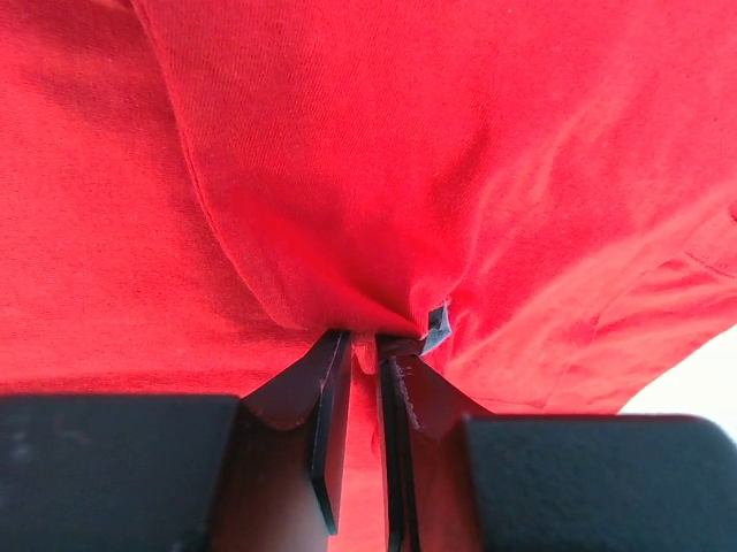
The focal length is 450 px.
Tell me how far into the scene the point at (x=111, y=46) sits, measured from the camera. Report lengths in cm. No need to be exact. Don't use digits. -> nine centimetres
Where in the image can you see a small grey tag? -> (x=437, y=326)
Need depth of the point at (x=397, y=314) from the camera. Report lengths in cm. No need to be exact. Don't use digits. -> fourteen centimetres
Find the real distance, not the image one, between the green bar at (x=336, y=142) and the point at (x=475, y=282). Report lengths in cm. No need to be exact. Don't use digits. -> not in view
